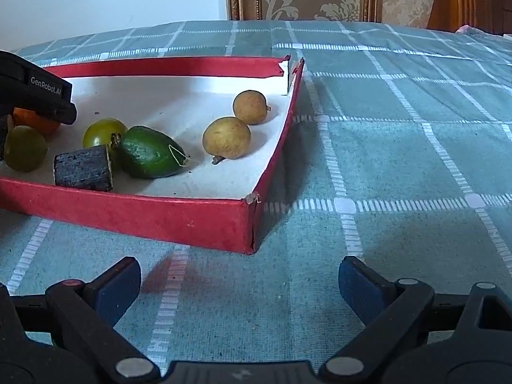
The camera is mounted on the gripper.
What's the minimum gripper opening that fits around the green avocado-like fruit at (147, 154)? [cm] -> about 3.0 cm
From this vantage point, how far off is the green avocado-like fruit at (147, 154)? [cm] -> about 20.8 cm
